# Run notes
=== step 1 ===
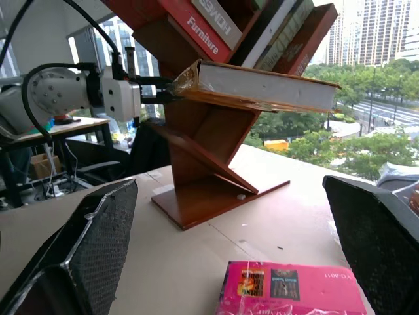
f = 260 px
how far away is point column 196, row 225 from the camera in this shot That's 45.2 cm.
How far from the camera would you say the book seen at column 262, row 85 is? Depth: 24.3 cm.
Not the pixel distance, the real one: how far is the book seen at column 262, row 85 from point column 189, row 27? 15.3 cm
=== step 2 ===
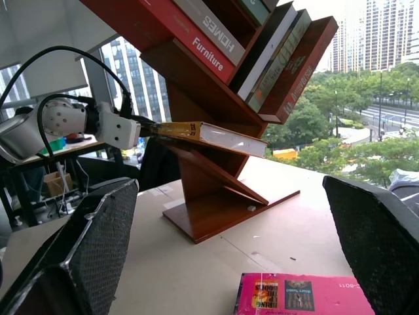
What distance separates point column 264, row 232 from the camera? It's roughly 44.4 cm from the lens.
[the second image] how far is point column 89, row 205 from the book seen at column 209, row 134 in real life About 28.7 cm.
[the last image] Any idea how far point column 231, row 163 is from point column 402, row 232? About 51.0 cm.
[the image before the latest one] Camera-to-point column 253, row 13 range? The depth is 38.5 cm.
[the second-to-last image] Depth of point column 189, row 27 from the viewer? 33.1 cm, roughly.
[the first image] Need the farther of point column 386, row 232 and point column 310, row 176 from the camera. It would be point column 310, row 176.
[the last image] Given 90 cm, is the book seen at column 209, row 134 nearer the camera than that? yes
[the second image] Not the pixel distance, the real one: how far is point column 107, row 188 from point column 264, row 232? approx 40.2 cm
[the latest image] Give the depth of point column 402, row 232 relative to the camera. Its depth is about 6.1 cm.
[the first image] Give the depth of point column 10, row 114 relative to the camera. Approximately 33.3 cm.
